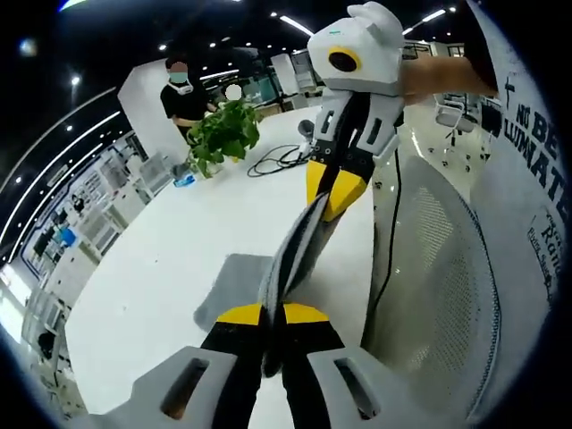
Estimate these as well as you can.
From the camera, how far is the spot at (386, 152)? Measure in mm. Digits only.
130
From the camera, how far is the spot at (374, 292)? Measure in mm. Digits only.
277
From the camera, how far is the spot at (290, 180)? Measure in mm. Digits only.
606
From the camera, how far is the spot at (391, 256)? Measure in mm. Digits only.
288
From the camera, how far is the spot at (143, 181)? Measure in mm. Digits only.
2173
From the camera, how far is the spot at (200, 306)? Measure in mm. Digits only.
344
